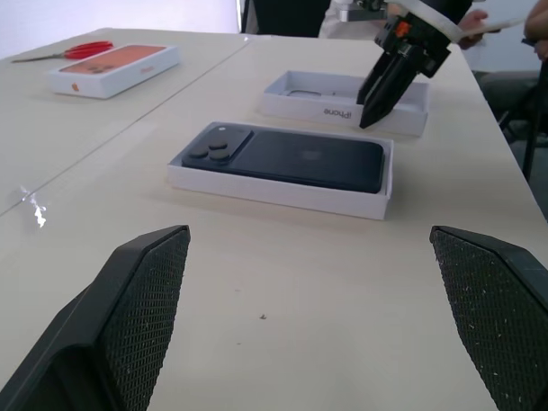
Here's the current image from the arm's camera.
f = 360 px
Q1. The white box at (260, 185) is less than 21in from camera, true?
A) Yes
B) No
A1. A)

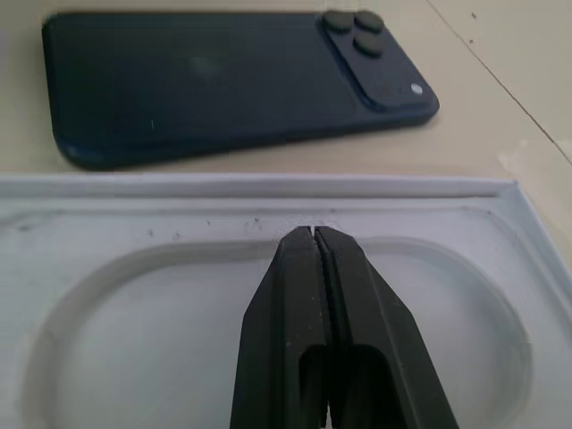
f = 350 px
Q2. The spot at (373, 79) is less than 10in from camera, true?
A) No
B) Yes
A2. B)

